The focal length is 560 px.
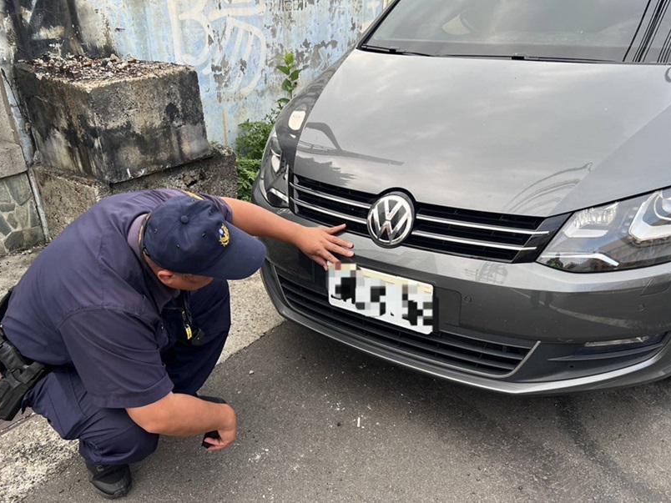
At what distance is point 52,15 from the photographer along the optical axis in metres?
3.06

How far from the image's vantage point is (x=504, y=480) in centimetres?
185

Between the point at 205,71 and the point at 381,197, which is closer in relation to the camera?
the point at 381,197

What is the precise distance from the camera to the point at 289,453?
1965 mm

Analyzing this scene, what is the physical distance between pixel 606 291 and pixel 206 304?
1.27m

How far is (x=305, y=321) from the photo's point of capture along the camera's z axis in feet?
6.98

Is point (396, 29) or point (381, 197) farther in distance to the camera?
point (396, 29)

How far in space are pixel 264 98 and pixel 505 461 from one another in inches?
141

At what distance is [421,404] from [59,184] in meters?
2.30

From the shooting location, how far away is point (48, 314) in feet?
4.86

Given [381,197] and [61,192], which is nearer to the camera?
[381,197]

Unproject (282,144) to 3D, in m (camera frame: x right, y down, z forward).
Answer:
(-0.20, -0.41, 2.15)

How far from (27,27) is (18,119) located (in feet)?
1.62

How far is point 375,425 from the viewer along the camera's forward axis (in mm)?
2078

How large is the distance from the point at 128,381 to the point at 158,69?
87.1 inches

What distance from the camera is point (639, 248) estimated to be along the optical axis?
1.59 metres

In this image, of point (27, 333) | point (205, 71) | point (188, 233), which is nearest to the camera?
point (188, 233)

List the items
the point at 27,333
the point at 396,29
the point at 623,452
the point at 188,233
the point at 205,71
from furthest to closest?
the point at 205,71 → the point at 396,29 → the point at 623,452 → the point at 27,333 → the point at 188,233

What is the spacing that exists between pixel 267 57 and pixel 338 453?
350 centimetres

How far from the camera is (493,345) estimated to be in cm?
177

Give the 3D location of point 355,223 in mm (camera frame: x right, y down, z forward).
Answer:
(65, -94, 1854)

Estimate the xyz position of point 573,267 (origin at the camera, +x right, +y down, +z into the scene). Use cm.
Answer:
(68, 5, 160)

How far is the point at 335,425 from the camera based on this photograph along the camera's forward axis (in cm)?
208
